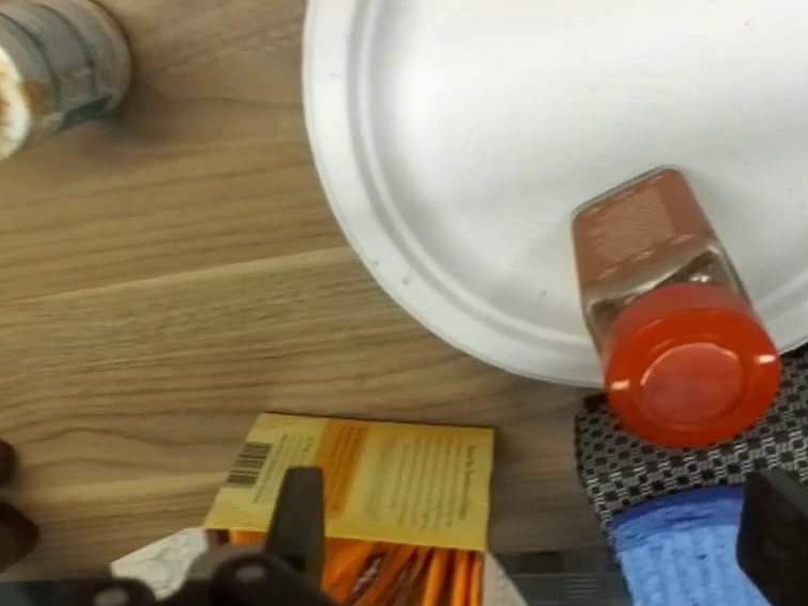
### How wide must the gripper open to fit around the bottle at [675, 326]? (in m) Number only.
0.041

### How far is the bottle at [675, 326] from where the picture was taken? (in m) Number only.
0.196

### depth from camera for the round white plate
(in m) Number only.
0.278

